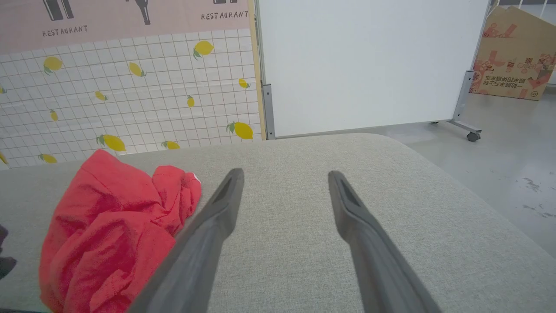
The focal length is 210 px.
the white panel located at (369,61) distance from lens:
1.039 metres
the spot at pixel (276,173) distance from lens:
0.357 metres
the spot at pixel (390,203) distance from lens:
0.285 metres
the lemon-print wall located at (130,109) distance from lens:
0.894 metres
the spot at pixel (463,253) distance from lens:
0.215 metres
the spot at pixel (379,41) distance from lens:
0.998 metres
